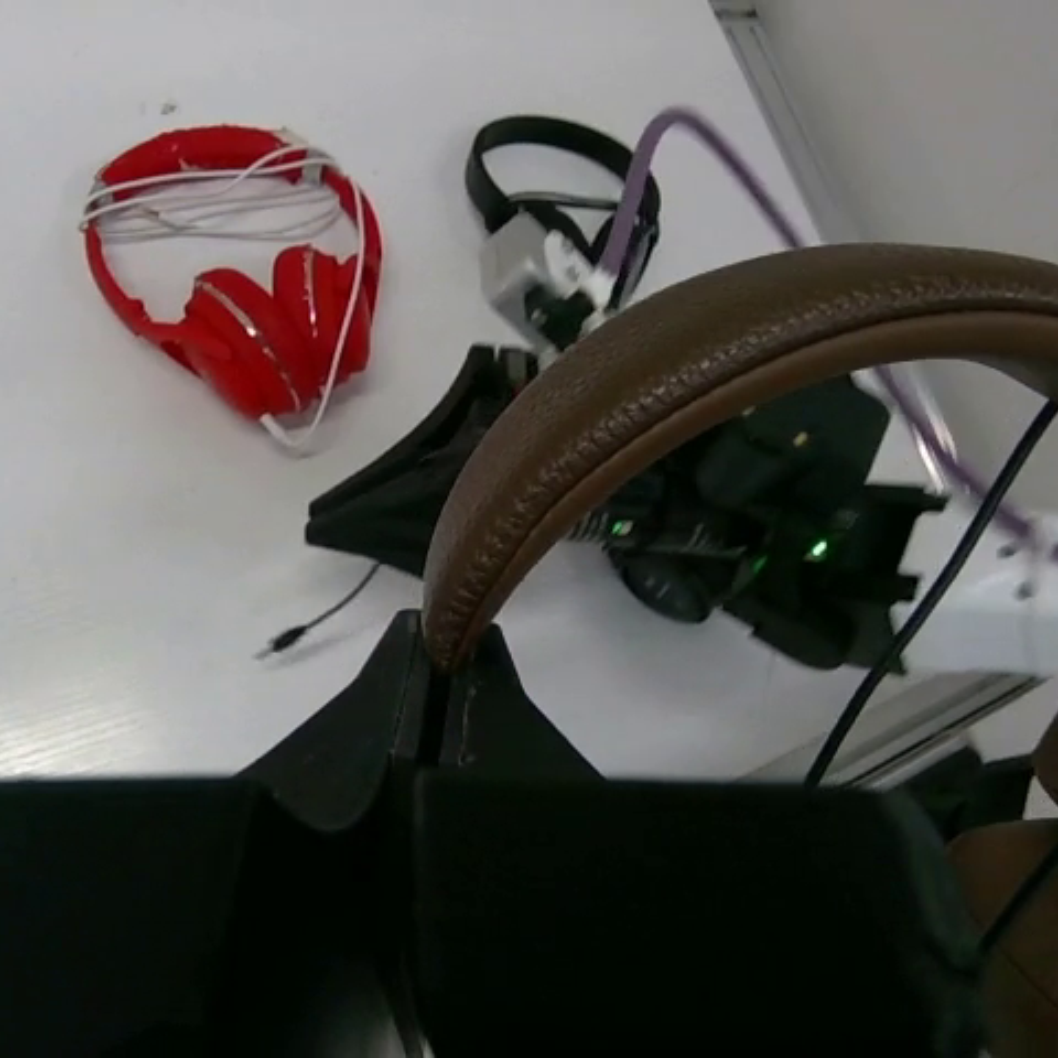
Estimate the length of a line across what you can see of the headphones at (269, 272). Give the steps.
True size ≈ 19.3 cm
Edge pixels: (117, 158), (369, 348)
Apparent size = √((369 − 117)² + (348 − 158)²) = 316 px
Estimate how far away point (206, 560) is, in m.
0.50
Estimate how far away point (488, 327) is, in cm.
61.4
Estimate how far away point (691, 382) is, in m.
0.10
